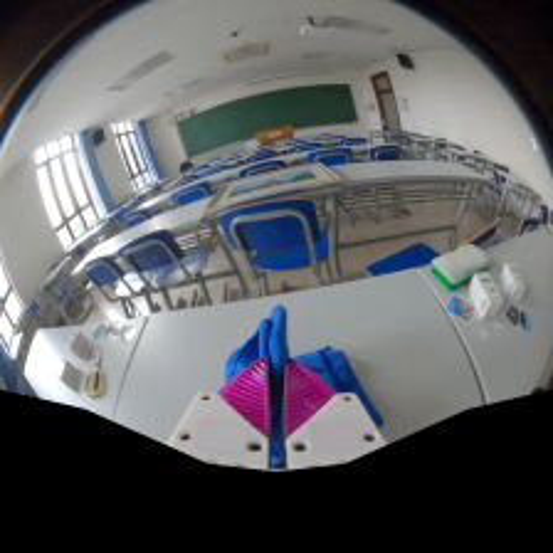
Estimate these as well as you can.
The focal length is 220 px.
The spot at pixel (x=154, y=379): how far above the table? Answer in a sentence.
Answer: Relative to the table, the height of the spot at pixel (x=154, y=379) is 0 mm.
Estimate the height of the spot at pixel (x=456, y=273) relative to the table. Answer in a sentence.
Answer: Relative to the table, the height of the spot at pixel (x=456, y=273) is 28 mm.
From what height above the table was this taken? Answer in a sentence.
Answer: The lens's height over the table is 282 mm.
